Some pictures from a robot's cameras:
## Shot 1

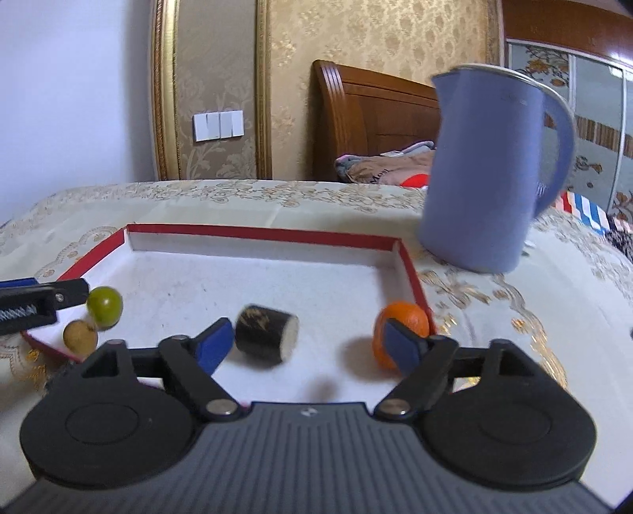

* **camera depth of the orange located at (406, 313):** 17.9 cm
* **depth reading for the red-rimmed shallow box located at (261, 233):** 30.2 cm
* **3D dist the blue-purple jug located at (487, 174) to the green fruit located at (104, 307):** 38.2 cm
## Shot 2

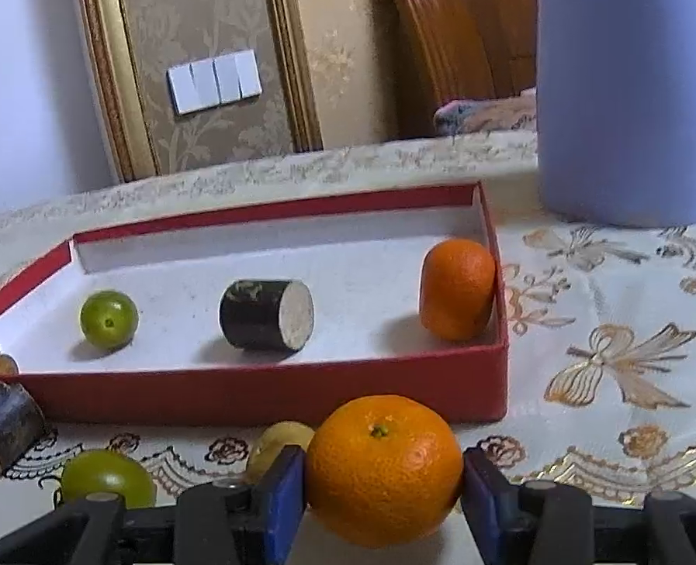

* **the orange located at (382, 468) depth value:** 12.3 cm
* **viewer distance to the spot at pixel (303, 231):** 39.4 cm
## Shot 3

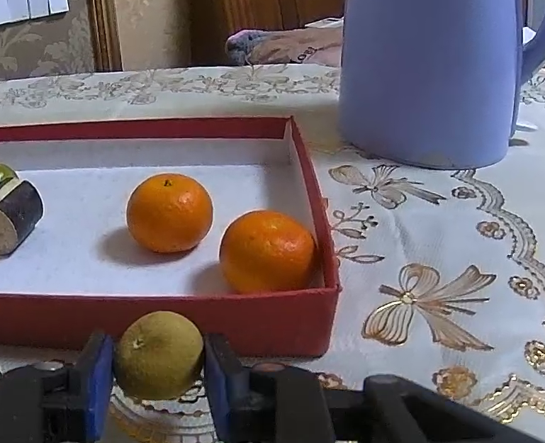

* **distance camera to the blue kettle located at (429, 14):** 34.4 cm
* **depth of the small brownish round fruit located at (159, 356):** 12.6 cm
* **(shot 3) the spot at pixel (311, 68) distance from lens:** 63.1 cm
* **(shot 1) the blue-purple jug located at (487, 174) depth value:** 26.6 cm
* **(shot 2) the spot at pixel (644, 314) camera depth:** 25.7 cm
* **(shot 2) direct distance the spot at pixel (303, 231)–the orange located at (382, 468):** 28.5 cm
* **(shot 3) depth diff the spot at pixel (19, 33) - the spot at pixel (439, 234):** 62.7 cm
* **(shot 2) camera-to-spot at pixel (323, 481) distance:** 12.6 cm
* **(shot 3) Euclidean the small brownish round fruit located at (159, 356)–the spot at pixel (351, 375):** 10.1 cm
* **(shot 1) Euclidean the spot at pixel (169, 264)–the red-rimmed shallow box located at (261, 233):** 10.9 cm
